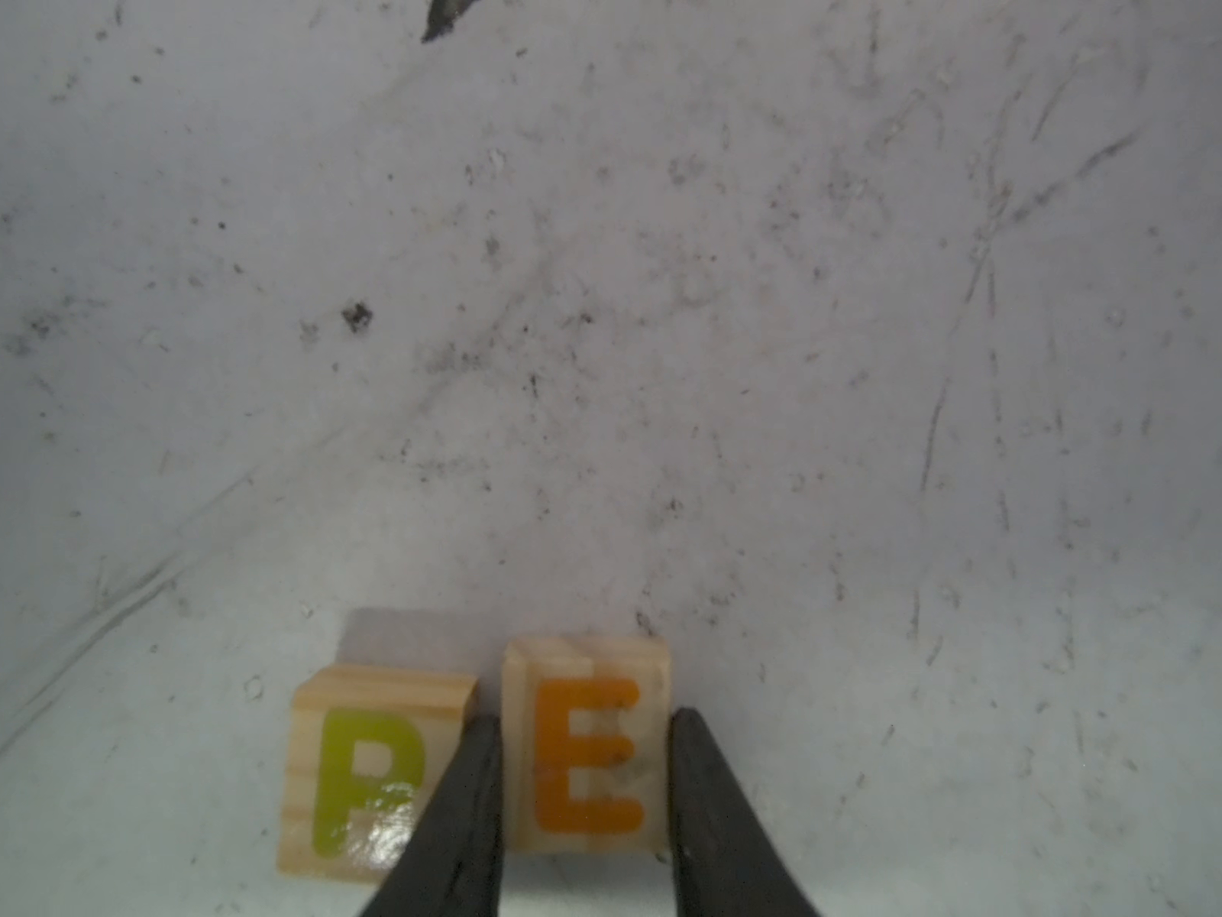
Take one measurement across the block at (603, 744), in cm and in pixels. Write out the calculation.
Real span ≈ 2.8 cm
Edge pixels: (504, 744), (666, 744)
Apparent span = 666 − 504 = 162 px
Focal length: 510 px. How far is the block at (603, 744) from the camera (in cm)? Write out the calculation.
Distance = focal length × real span / apparent span = 510 × 2.8 / 162 = 8.8 cm
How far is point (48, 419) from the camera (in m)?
0.107
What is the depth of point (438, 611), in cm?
10.3
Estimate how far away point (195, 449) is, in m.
0.106
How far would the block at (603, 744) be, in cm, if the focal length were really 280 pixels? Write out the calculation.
Distance = focal length × real span / apparent span = 280 × 2.8 / 162 = 4.8 cm
